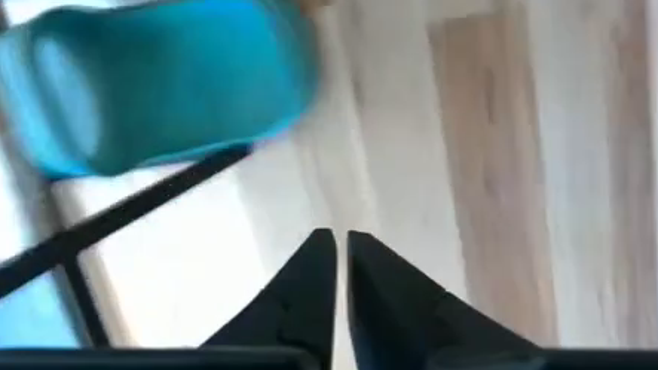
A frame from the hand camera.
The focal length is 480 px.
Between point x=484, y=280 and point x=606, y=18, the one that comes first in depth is point x=606, y=18.
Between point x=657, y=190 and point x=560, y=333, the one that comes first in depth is point x=657, y=190.
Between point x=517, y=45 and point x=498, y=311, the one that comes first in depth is point x=517, y=45.
